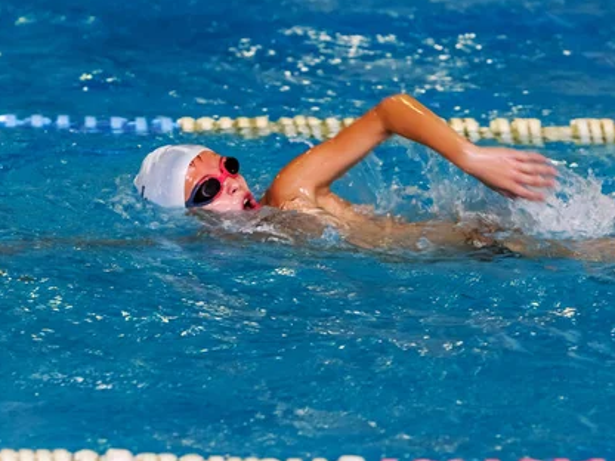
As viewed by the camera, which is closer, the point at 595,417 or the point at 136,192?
the point at 595,417

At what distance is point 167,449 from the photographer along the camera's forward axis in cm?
673

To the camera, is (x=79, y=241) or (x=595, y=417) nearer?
(x=595, y=417)

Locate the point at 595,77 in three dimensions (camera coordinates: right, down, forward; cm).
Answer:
(138, -73, 1306)

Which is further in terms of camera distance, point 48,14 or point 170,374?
point 48,14

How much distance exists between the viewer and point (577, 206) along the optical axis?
30.5ft

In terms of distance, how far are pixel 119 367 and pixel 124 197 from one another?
8.79ft

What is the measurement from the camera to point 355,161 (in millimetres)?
9073

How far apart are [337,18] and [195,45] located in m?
0.97

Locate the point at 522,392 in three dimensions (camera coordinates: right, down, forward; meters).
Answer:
(0.57, 0.43, 7.18)

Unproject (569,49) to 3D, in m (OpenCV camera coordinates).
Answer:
(1.32, -0.91, 13.71)

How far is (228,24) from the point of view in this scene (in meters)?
14.4

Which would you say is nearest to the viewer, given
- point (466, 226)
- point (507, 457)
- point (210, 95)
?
point (507, 457)

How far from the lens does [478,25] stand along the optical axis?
14.3 m

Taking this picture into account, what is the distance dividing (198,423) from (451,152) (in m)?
1.76

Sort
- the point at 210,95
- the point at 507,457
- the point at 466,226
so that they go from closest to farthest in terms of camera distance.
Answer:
the point at 507,457 → the point at 466,226 → the point at 210,95

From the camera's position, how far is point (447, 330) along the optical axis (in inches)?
309

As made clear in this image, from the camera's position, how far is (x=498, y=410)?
7.02 metres

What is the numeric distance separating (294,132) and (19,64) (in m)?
2.10

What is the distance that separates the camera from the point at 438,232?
9.08 m

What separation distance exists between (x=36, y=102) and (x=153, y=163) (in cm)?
310

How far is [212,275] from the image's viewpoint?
8708 mm

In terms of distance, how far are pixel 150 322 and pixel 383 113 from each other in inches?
48.9
